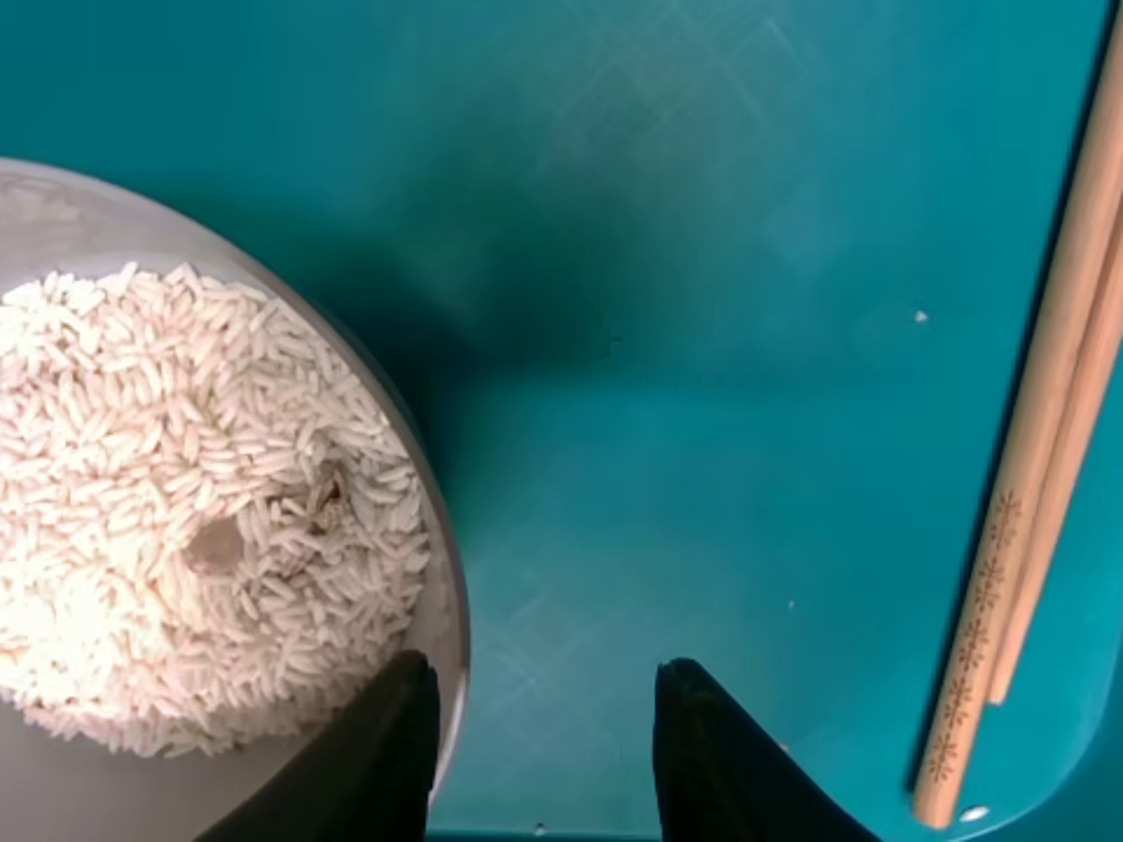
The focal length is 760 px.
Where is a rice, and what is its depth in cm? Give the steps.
Location: (143, 408)
Edges: (150, 273), (177, 754)
Size in the image = sqrt((177 - 150)^2 + (754 - 273)^2) = 482 px
True size: about 9.1 cm
Depth = focal length * true size / size in the image = 760 * 9.1 / 482 = 14.3 cm
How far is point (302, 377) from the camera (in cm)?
13.4
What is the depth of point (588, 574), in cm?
15.1
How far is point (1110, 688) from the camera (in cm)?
15.7
